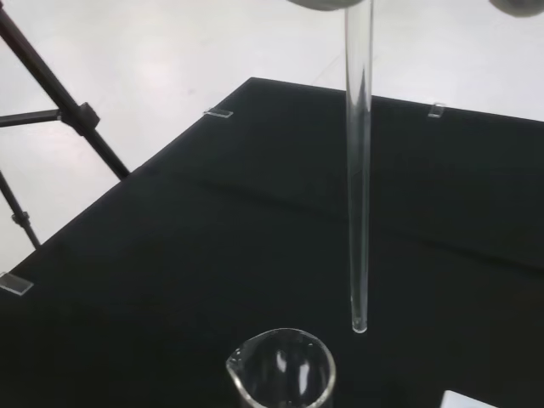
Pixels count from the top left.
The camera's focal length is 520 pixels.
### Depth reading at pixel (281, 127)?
Around 2.7 feet.

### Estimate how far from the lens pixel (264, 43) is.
Around 10.1 feet.

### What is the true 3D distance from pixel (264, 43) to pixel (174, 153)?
Around 8.1 feet.

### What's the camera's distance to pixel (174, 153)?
Around 2.5 feet.

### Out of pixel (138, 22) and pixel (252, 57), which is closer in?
Pixel (252, 57).

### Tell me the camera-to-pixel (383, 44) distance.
Around 9.8 feet.

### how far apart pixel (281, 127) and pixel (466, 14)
Around 9.8 feet.

